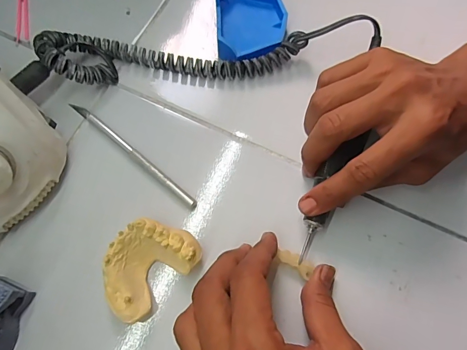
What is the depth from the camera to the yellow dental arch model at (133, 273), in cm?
25.6
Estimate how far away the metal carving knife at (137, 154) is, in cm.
29.6
